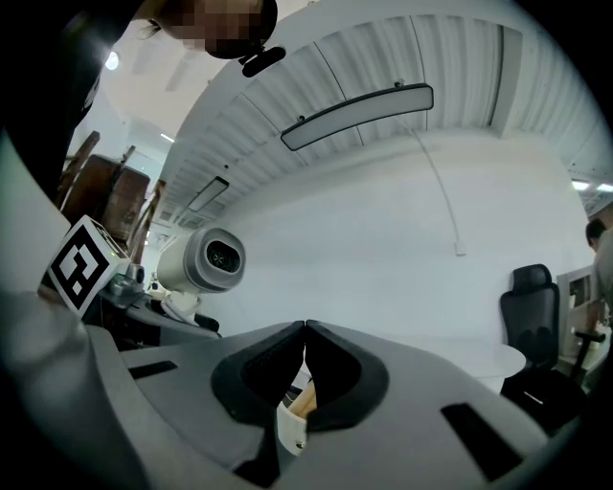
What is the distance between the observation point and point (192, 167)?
1.410 m

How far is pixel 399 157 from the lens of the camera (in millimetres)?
1027

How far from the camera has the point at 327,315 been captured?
3.544ft

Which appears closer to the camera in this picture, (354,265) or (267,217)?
(354,265)

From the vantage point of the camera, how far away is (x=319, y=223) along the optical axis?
1290mm

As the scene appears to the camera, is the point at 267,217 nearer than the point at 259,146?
No

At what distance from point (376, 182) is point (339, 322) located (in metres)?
1.180

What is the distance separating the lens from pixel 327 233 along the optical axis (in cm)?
123.4

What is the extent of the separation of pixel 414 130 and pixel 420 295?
1477 millimetres

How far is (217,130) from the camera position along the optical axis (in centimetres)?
103.2

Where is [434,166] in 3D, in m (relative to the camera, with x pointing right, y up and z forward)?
(1.035, 0.656, 0.869)

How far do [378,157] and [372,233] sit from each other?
741 millimetres

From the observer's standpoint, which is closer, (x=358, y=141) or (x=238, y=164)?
(x=358, y=141)

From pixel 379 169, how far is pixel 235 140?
1.408 meters

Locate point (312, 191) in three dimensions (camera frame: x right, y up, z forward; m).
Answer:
(0.051, 0.547, 1.404)

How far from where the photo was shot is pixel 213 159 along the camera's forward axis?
135.6cm

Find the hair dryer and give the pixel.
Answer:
[206,259]

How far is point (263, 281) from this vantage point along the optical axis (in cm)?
147.9
